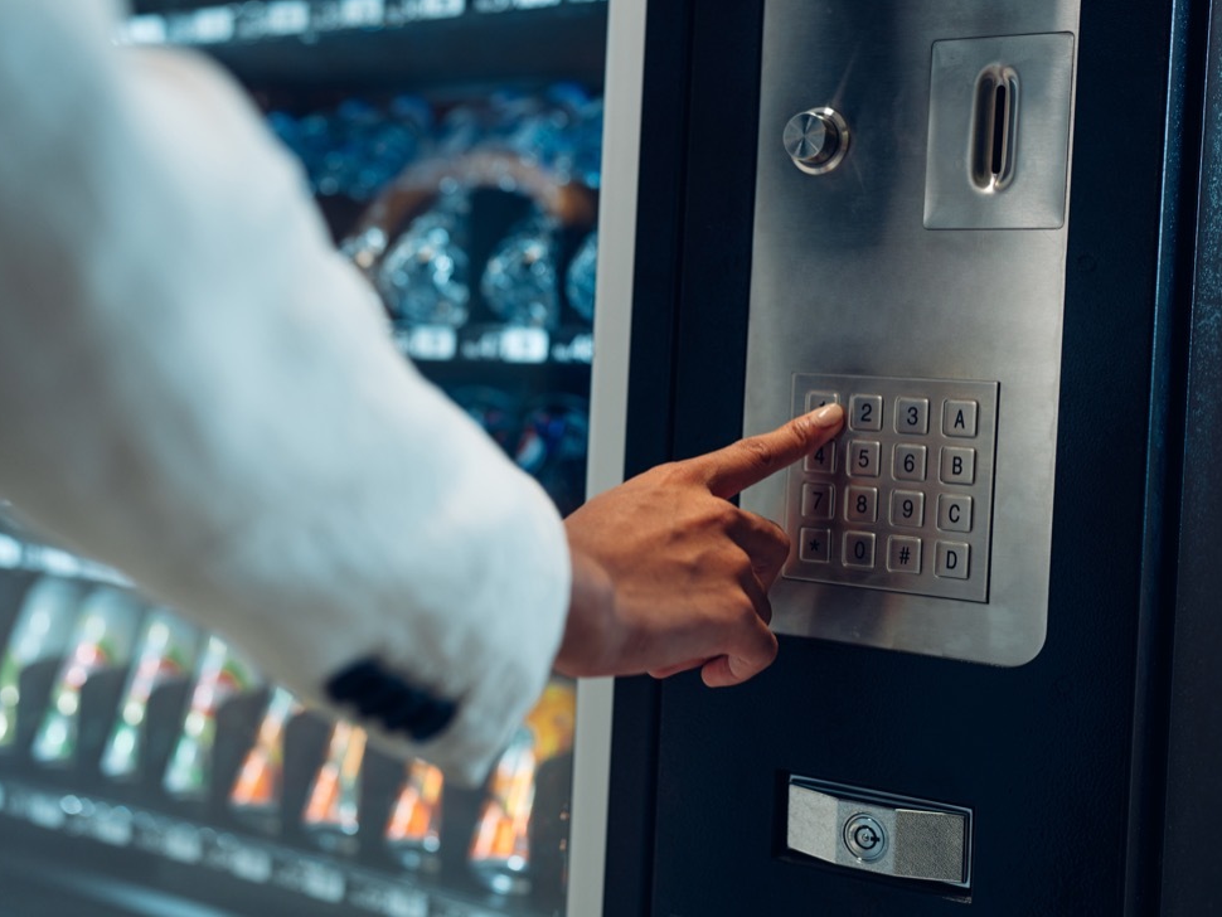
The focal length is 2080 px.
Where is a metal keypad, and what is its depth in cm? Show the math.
Position in the image: (898, 486)
Edge pixels: (877, 586), (920, 381)
Size in the image = sqrt((920 - 877)^2 + (586 - 381)^2) = 209 px
Physical size ≈ 10.1 cm
Depth = focal length * physical size / size in the image = 2080 * 10.1 / 209 = 100.5 cm
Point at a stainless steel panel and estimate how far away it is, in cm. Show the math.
Position in the image: (1023, 139)
Edge pixels: (984, 227), (1016, 35)
Size in the image = sqrt((1016 - 984)^2 + (227 - 35)^2) = 195 px
Physical size ≈ 9.2 cm
Depth = focal length * physical size / size in the image = 2080 * 9.2 / 195 = 98.1 cm
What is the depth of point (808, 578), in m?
1.017
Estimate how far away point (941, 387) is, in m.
0.989
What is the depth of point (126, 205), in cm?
71.9
